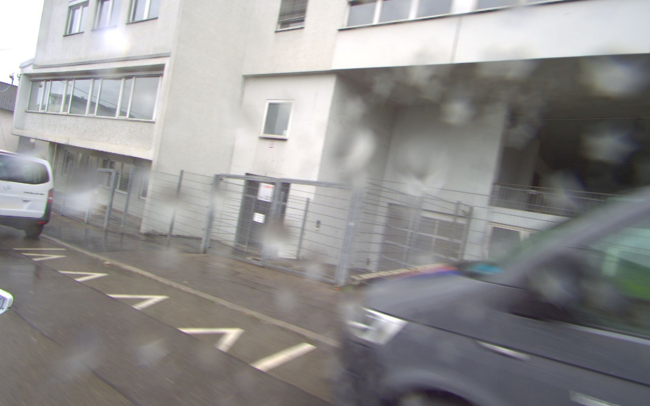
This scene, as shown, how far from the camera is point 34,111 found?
2062 cm

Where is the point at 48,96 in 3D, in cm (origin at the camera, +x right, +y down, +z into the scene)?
(-1563, -628, 1878)

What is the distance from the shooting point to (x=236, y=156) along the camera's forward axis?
46.7ft

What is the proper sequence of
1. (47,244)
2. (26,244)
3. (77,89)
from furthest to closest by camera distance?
(77,89) → (47,244) → (26,244)

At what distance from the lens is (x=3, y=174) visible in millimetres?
7343

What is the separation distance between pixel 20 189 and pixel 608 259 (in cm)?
1018

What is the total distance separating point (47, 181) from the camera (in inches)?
310

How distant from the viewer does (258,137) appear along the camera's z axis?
538 inches

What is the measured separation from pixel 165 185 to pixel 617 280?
1353cm

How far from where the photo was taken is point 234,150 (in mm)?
14323

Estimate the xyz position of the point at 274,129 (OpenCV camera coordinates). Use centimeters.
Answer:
(-207, -315, 1319)

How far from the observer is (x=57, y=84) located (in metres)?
20.1

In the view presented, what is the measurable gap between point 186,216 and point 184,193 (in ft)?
2.98

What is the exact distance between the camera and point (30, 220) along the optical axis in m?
7.34

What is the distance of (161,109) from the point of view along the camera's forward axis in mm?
12433

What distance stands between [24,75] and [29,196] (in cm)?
1886

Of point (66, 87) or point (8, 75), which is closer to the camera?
point (66, 87)

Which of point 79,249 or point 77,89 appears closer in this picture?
point 79,249

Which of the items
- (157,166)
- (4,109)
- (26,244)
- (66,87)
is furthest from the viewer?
(4,109)

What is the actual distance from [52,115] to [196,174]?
37.9 ft

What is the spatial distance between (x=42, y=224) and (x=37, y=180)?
3.35ft

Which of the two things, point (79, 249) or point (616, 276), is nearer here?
point (616, 276)

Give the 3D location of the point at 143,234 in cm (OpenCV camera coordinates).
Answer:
(-683, 82, 1247)
